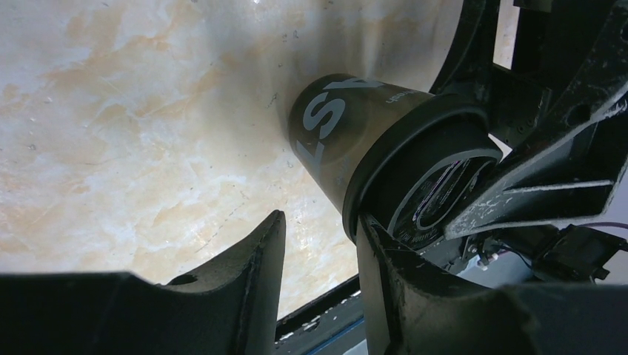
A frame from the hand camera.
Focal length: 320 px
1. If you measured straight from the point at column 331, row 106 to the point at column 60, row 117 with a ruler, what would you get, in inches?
5.2 inches
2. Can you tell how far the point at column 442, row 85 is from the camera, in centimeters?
20.5 centimeters
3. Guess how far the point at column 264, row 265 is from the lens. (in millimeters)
91 millimeters
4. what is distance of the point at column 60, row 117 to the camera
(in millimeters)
147 millimeters
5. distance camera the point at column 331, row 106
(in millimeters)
177 millimeters
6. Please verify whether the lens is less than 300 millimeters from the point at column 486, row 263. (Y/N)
N
